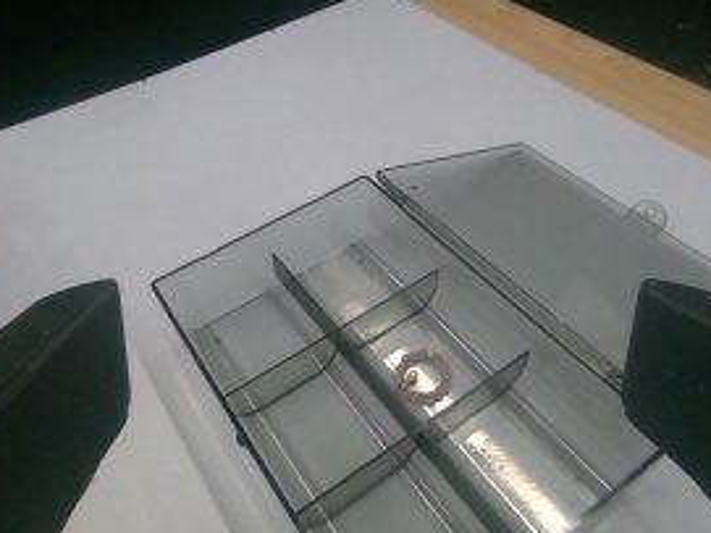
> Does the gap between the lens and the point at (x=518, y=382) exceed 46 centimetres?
no
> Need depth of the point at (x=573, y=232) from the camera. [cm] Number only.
32.7
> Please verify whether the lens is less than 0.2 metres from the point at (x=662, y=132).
no
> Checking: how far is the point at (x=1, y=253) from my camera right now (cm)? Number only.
33.8
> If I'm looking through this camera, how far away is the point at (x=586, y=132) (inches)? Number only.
15.4
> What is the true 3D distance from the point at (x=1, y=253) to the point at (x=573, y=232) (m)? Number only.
0.341
